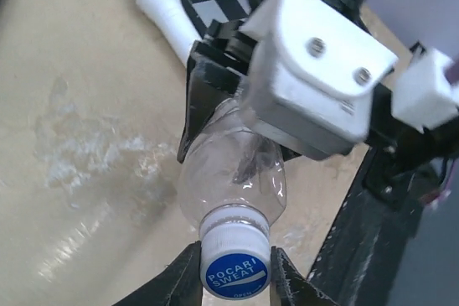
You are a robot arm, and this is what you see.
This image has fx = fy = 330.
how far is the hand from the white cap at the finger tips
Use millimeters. about 22 millimetres
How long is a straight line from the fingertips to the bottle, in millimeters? about 32 millimetres
